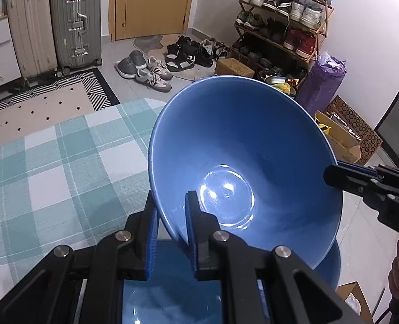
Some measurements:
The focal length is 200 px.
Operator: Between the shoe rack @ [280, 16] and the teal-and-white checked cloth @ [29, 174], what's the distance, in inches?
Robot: 72.9 inches
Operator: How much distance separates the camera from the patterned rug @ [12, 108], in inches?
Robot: 42.8 inches
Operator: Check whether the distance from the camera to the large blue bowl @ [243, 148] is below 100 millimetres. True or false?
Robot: false
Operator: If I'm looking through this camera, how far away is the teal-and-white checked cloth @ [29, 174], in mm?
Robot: 327 millimetres
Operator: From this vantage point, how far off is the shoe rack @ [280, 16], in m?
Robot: 1.244 metres
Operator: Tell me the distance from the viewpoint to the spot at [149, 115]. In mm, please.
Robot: 522 millimetres
